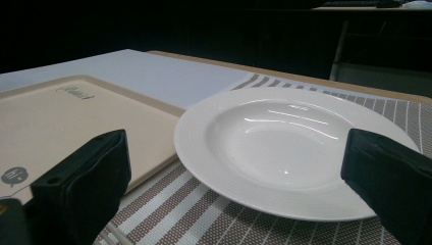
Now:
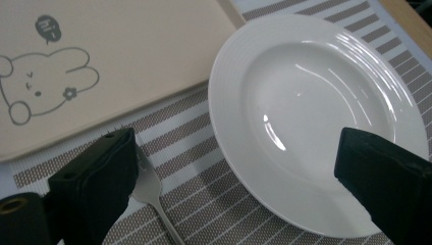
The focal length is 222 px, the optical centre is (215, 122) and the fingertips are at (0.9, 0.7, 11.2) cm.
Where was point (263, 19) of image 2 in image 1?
[201, 101]
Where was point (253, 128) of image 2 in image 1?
[235, 170]
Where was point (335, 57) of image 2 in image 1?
[277, 104]
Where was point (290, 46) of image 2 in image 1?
[234, 109]
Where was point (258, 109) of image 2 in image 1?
[233, 159]
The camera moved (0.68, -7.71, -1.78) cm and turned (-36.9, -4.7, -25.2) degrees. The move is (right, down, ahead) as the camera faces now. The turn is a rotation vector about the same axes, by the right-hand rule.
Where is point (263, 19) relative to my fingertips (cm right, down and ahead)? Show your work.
In image 1: (201, 101)
Lens distortion: small
Without the rotation = (201, 101) rotated by (36.9, 4.7, 25.2) degrees = (271, -75)
Parallax in y = -75 - 19 = -94 px
Pixels from centre = -75 - 122 = -197 px
Depth = (focal length * move down - pixels from centre * move ahead) / parallax = (222 * (-7.71) - (-197) * (-1.78)) / (-94) = (-1711.62 - 350.66) / (-94) = -2062.28 / (-94) = 21.9 cm
Right of the camera = (x - centre x) * depth / focal length = (263 - 215) * 21.9 / 222 = 4.7 cm
Down from the camera = (y - centre y) * depth / focal length = (19 - 122) * 21.9 / 222 = -10.2 cm
Offset = (right, down, depth) - fingertips = (4.7, -10.2, 21.9) - (0.9, 0.7, 11.2) = (3.8, -10.9, 10.7) cm
Between the fingers? no
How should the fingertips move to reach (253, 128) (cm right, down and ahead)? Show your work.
In image 1: (235, 170)
Lens distortion: small
Without the rotation = (235, 170) rotated by (36.9, 4.7, 25.2) degrees = (265, 34)
Parallax in y = 34 - 128 = -94 px
Pixels from centre = 34 - 122 = -88 px
Depth = (focal length * move down - pixels from centre * move ahead) / parallax = (222 * (-7.71) - (-88) * (-1.78)) / (-94) = (-1711.62 - 156.64) / (-94) = -1868.26 / (-94) = 19.9 cm
Right of the camera = (x - centre x) * depth / focal length = (253 - 215) * 19.9 / 222 = 3.4 cm
Down from the camera = (y - centre y) * depth / focal length = (128 - 122) * 19.9 / 222 = 0.5 cm
Offset = (right, down, depth) - fingertips = (3.4, 0.5, 19.9) - (0.9, 0.7, 11.2) = (2.5, -0.2, 8.7) cm
Between the fingers? no
